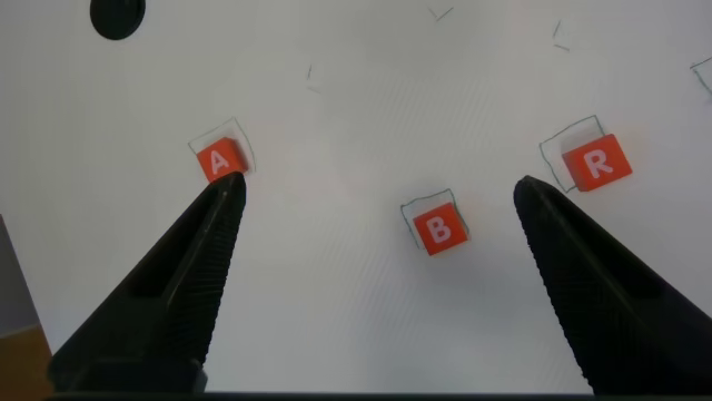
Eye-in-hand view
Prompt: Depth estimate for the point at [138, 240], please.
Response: It's about 32.1 centimetres away.

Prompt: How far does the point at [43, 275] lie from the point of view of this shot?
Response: I'd say 34.1 centimetres.

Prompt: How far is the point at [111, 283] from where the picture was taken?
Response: Estimated at 32.6 centimetres.

